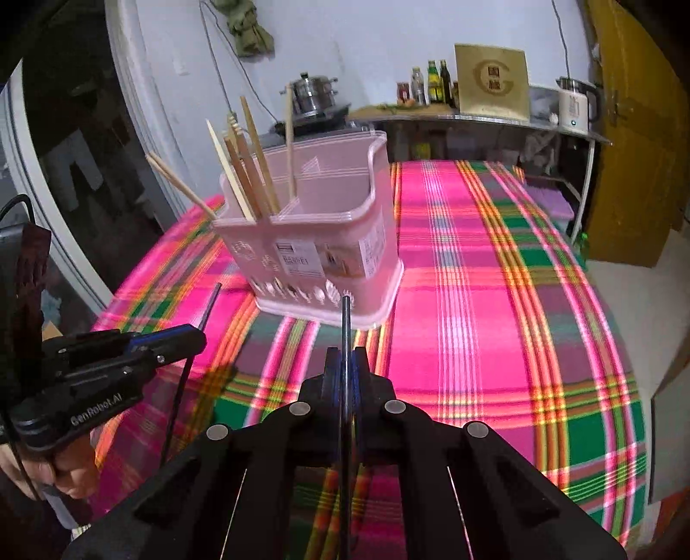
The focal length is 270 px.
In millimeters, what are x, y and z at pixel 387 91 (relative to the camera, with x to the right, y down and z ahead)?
(241, -1070, 1128)

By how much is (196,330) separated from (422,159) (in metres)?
1.40

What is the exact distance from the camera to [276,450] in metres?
0.06

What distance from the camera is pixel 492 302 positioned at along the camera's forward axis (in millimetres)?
213

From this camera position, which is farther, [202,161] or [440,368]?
[202,161]

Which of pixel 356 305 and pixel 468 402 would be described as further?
pixel 356 305

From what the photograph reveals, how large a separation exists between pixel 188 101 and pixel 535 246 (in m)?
1.36

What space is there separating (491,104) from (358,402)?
112.5 cm

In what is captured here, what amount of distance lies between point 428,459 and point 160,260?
556mm

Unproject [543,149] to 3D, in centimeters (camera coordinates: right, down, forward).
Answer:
(102.4, -71.9, 92.5)

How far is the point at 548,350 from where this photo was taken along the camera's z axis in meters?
0.16

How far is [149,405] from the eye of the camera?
20.7 centimetres

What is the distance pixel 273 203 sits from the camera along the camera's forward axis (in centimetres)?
18.3

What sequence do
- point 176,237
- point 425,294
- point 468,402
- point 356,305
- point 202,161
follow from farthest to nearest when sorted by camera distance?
1. point 202,161
2. point 176,237
3. point 425,294
4. point 356,305
5. point 468,402

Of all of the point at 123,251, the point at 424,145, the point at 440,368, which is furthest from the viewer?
the point at 123,251

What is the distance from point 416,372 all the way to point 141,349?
18.9cm

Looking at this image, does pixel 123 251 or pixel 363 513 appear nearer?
pixel 363 513

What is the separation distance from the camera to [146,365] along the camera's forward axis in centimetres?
11.3

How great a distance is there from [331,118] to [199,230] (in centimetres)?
84.0

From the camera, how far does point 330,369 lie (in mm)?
100

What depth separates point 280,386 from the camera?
0.20m

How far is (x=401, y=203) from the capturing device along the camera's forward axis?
37.4cm

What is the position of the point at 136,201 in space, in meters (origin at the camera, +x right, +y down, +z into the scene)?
(-2.136, -0.903, 2.005)
